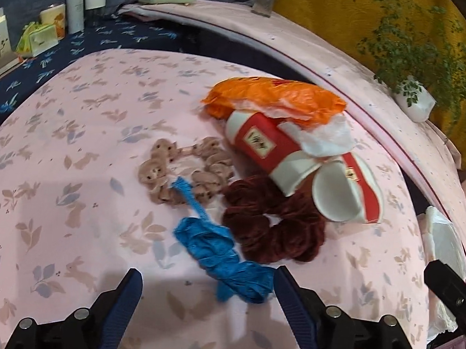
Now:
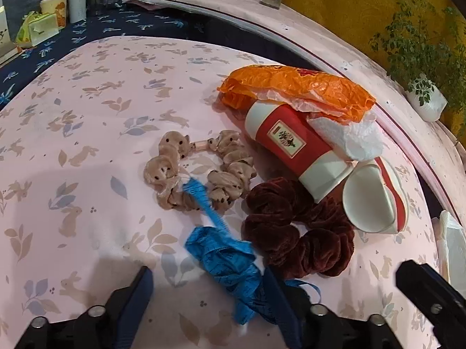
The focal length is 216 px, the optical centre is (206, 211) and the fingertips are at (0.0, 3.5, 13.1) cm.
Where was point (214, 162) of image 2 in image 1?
[199, 164]
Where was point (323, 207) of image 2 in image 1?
[294, 201]
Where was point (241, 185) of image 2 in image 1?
[220, 182]
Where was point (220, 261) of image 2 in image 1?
[203, 245]
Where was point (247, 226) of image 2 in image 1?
[225, 217]
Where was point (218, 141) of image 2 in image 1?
[201, 147]
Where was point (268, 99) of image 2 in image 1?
[244, 108]
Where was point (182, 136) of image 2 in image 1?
[170, 143]
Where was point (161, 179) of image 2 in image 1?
[152, 178]
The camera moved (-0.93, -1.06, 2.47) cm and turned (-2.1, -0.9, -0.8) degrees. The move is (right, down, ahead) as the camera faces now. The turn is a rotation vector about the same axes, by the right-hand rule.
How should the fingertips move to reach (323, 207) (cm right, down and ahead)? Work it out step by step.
In image 1: (294, 201)
Lens distortion: too large to triangulate
Depth ≈ 13.7 cm
Right of the camera ≈ 8.3 cm
Down from the camera ≈ -0.3 cm
Offset = (right, down, depth) - fingertips = (8.3, -0.3, 13.7) - (0.0, 3.5, 13.1) = (8.3, -3.8, 0.6) cm
Is that point where the fingertips would close? no
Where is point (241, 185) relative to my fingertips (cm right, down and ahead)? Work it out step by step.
In image 1: (220, 182)
Lens distortion: small
Corrected for the turn = (220, 182) rotated by (2.1, 0.9, 0.8) degrees = (224, 174)
Disparity in x = 224 - 241 = -17 px
Pixels from centre = 224 - 206 = 18 px
Depth = (focal length * move right - pixels from centre * move ahead) / disparity = (216 * (-0.93) - 18 * 2.47) / (-17) = (-200.88 - 44.46) / (-17) = -245.34 / (-17) = 14.4 cm
Right of the camera = (x - centre x) * depth / focal length = (241 - 206) * 14.4 / 216 = 2.3 cm
Down from the camera = (y - centre y) * depth / focal length = (185 - 211) * 14.4 / 216 = -1.7 cm
Offset = (right, down, depth) - fingertips = (2.3, -1.7, 14.4) - (0.0, 3.5, 13.1) = (2.3, -5.2, 1.3) cm
Is that point where the fingertips would close? no
